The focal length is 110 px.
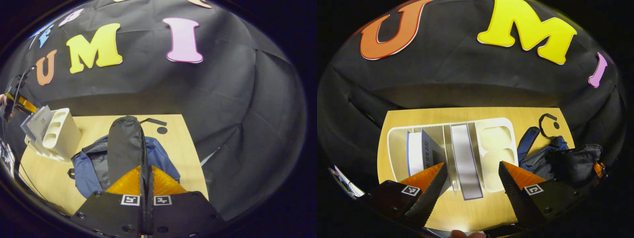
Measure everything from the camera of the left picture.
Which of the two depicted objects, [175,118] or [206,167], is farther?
[206,167]

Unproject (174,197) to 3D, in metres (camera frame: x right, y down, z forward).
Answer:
(0.015, 0.066, 0.060)

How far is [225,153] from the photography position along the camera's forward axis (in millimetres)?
690

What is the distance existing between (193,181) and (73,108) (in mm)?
875

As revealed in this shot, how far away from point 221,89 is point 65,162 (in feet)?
3.048

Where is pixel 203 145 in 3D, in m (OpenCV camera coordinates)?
(0.366, 0.222, 0.783)

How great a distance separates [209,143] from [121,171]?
0.775 metres

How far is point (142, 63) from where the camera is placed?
45.1cm

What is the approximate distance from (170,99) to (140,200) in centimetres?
58.5

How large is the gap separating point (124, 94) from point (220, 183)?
1030mm

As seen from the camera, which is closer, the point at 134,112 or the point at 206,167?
the point at 134,112

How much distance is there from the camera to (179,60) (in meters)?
0.415

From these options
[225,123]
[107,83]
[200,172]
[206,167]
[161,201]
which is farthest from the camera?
[206,167]

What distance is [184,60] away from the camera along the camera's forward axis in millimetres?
412

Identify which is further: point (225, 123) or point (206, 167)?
point (206, 167)

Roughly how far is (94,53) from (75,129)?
0.479 metres

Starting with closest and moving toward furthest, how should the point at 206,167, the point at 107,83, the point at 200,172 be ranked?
the point at 200,172 → the point at 107,83 → the point at 206,167

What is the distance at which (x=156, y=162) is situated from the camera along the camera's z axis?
1.182ft

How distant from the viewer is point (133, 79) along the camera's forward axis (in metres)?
0.505

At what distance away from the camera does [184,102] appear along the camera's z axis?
0.612m

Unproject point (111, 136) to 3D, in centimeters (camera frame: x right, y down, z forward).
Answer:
(-9.0, 3.8, 19.4)

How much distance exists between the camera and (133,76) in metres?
0.499

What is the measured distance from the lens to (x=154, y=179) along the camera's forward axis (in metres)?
0.098
